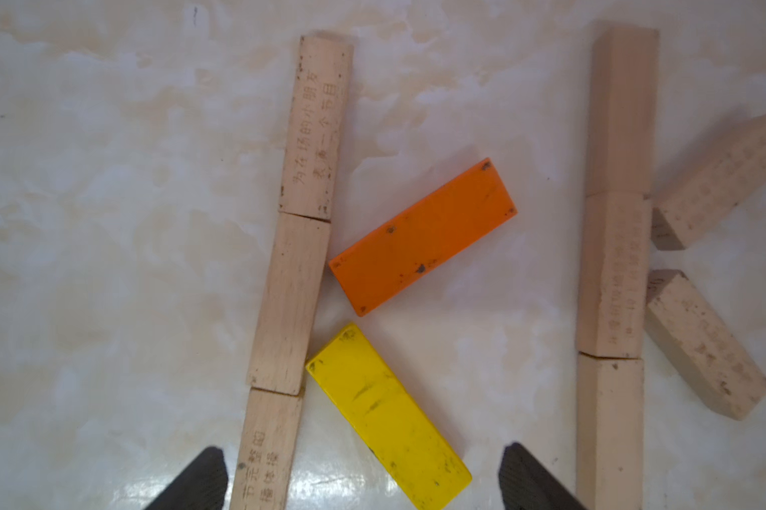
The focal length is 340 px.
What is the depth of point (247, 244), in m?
0.166
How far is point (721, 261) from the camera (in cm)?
18.3
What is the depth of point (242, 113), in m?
0.165
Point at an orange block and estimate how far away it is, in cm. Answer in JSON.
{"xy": [469, 205], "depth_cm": 15.9}
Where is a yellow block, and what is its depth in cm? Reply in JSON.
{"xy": [349, 369], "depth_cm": 15.6}
